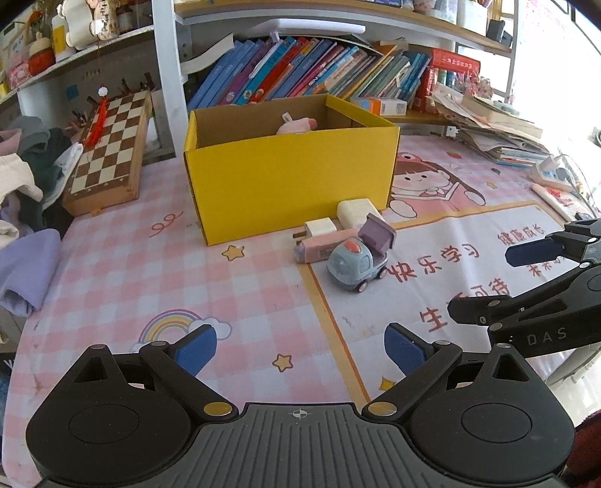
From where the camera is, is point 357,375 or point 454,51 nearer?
point 357,375

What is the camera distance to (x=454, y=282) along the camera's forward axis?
0.879 ft

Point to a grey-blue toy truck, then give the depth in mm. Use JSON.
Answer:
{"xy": [357, 263], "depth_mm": 245}

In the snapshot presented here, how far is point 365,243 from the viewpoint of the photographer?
266mm

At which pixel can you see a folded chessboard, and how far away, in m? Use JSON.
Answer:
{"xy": [109, 150], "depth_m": 0.384}

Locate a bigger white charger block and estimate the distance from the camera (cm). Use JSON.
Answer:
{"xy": [357, 212], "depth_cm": 31.2}

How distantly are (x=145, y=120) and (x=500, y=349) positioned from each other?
620 millimetres

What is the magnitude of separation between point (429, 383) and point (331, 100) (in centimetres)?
46.4

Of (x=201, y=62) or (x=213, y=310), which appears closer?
(x=213, y=310)

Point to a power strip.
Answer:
(552, 175)

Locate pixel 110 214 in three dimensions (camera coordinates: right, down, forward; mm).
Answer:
(-310, -73, 374)

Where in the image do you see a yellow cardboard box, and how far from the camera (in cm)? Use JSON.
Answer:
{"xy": [289, 180], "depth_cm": 28.9}

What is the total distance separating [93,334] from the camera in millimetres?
220

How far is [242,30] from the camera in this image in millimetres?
558

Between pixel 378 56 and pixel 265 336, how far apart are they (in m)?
0.69

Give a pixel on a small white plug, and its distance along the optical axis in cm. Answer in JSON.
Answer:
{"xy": [319, 228], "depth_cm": 29.4}

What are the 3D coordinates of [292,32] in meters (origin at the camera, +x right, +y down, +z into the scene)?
(-0.019, -0.468, 0.437)

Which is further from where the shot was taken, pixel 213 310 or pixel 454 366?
pixel 213 310

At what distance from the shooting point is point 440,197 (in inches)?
15.45

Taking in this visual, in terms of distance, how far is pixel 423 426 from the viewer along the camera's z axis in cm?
5.0

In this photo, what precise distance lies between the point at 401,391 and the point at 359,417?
1.5cm

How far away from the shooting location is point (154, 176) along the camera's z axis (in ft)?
1.51

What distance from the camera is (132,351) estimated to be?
8.32 inches
